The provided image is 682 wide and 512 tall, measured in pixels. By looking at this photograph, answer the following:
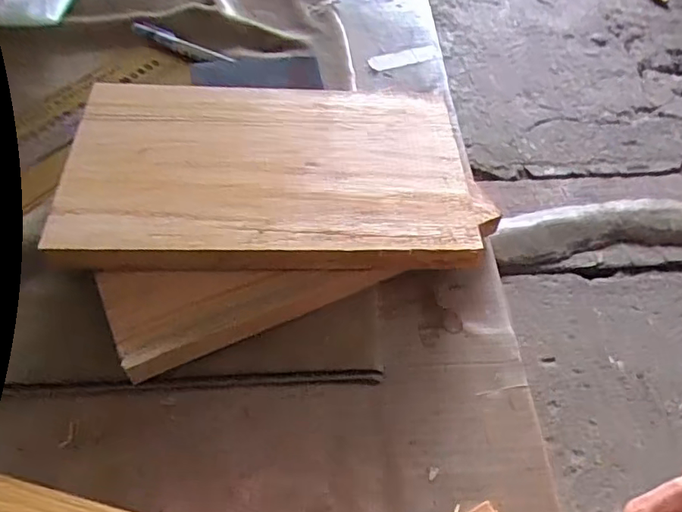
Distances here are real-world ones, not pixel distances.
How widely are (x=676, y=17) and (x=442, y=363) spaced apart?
2.17m

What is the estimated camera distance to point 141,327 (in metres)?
0.30

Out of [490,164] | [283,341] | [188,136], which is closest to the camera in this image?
[283,341]

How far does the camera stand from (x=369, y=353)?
327mm

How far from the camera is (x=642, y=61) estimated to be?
177.7 centimetres

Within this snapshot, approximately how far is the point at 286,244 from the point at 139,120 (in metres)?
0.14

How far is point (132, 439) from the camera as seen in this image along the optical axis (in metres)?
0.30

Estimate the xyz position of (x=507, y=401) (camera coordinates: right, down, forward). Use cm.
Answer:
(9.7, 8.5, 31.7)

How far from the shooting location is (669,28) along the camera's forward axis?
188.5cm

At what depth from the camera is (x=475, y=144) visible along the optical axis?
58.57 inches

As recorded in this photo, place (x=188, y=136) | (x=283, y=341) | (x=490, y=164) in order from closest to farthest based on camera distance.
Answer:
(x=283, y=341) < (x=188, y=136) < (x=490, y=164)

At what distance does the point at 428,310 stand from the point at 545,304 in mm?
989

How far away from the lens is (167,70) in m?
0.46

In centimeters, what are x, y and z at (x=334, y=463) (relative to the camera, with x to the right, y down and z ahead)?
(-0.3, 11.2, 29.3)

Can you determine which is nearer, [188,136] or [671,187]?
[188,136]

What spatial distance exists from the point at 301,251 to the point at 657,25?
6.880 ft

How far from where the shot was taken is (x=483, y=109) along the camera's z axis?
1596 millimetres

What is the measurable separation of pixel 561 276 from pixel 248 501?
3.794ft

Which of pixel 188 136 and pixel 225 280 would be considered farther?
pixel 188 136

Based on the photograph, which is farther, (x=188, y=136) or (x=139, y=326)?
(x=188, y=136)

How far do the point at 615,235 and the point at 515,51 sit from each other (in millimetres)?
742

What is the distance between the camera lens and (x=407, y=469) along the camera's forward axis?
0.958 ft

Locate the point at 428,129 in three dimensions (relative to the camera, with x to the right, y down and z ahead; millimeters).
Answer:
(61, -88, 379)
